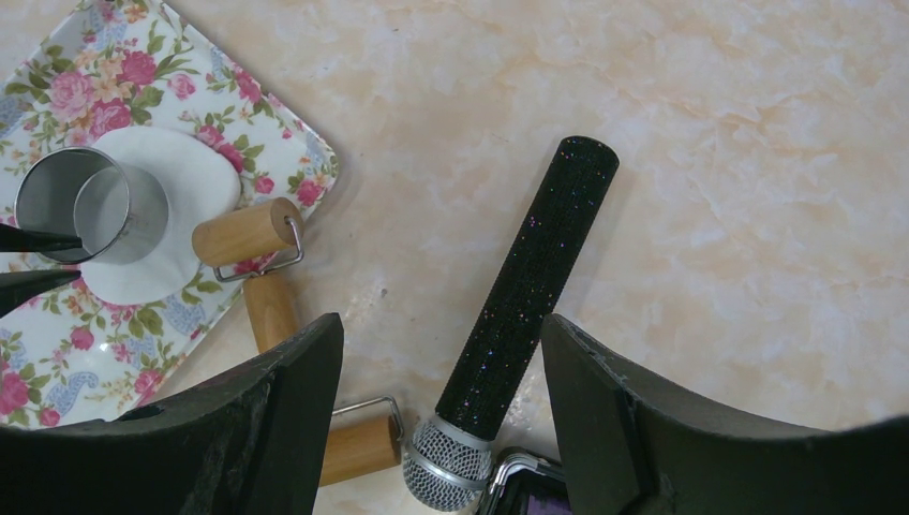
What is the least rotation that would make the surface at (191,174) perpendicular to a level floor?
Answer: About 85°.
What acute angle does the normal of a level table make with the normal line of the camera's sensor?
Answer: About 5°.
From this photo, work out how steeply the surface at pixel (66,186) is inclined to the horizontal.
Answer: About 88°.
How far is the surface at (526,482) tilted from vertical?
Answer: About 75°.
